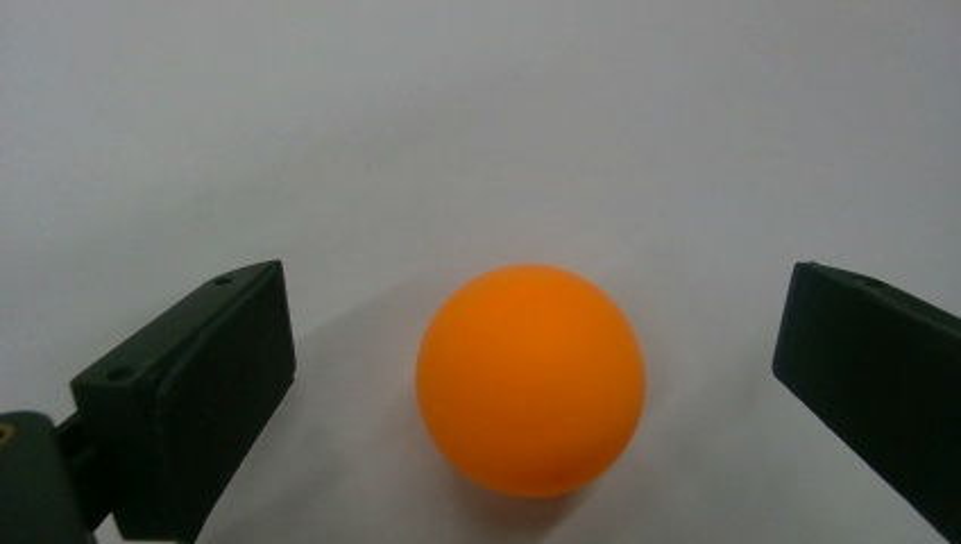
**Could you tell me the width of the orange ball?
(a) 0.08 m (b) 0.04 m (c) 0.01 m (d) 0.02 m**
(b) 0.04 m

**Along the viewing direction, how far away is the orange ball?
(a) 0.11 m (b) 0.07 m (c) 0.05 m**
(b) 0.07 m

